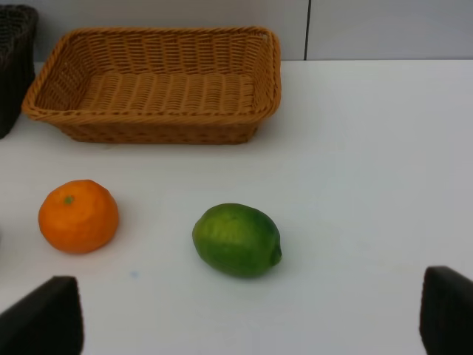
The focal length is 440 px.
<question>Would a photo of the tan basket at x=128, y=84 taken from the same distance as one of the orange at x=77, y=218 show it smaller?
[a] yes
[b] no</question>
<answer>[b] no</answer>
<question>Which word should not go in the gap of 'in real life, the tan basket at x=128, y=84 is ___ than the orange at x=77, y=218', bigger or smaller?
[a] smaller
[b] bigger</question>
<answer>[a] smaller</answer>
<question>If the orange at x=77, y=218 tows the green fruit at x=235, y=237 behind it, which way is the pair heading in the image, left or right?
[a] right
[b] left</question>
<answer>[b] left</answer>
